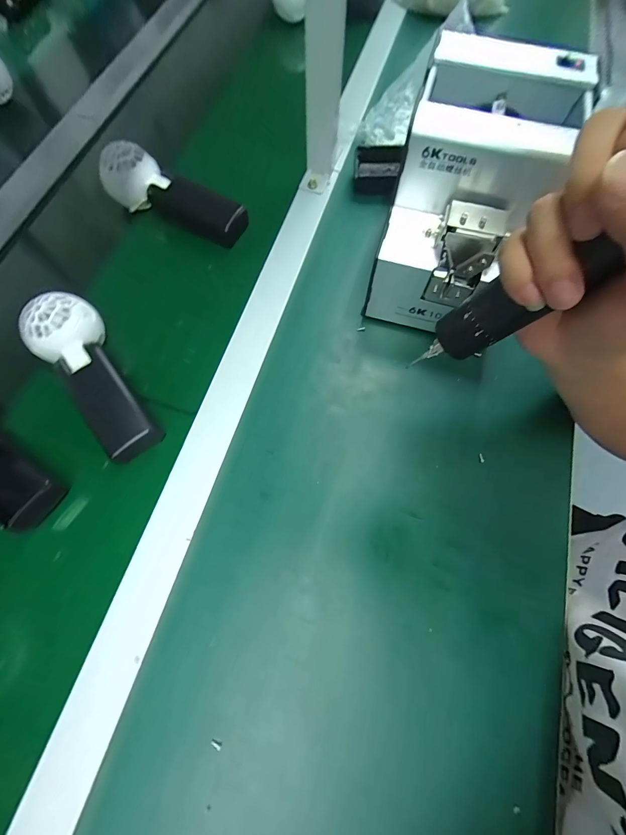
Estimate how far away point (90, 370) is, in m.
0.28
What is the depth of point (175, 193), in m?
0.38
